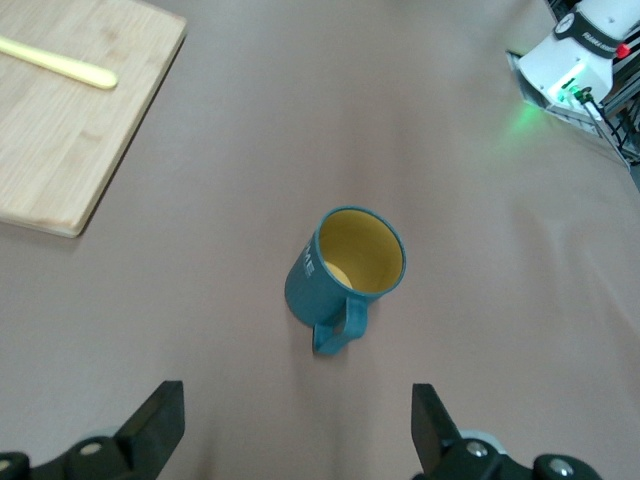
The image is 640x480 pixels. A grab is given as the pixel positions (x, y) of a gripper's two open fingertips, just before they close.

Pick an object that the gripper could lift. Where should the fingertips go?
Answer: [[310, 226], [386, 301]]

